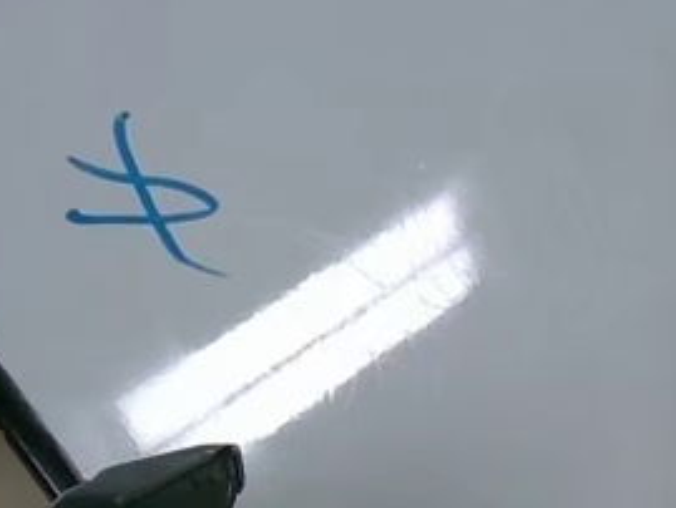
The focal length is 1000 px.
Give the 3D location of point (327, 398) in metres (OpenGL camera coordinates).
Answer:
(-0.002, -0.026, -0.176)

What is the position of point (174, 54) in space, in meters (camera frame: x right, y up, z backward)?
(-0.029, 0.036, -0.195)

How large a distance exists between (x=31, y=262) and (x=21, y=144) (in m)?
0.021

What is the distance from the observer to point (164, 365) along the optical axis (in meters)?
0.169

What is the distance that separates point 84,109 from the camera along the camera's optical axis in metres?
0.184

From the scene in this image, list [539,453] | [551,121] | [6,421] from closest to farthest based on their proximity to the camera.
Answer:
[6,421] < [539,453] < [551,121]

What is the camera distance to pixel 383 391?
0.592 ft

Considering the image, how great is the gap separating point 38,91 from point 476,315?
3.41 inches

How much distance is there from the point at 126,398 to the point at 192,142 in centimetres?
5.0

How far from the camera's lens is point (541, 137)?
22.0 centimetres

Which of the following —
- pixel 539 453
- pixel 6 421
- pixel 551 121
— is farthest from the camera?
pixel 551 121

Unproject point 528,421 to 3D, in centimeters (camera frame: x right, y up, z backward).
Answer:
(3.7, -3.2, -18.8)

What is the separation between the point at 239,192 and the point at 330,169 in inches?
0.75

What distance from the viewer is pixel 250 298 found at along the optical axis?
18.0 centimetres

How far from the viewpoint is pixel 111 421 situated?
0.533ft

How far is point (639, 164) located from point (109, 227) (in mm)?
120

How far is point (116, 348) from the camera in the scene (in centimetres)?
16.8

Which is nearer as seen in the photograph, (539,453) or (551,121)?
(539,453)

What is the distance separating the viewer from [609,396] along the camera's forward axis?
19.7 centimetres

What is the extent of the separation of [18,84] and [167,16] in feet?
0.104

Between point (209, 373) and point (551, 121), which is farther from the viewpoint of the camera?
point (551, 121)

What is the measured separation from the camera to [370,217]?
0.196 meters

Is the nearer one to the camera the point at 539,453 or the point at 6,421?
the point at 6,421
